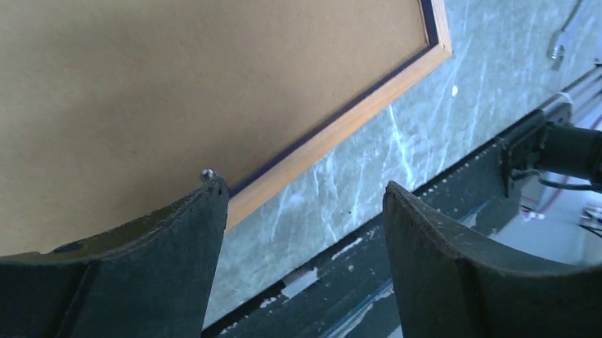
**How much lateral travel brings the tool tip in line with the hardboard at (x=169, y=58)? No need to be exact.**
left: 6 cm

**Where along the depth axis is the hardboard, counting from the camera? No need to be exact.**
~16 cm

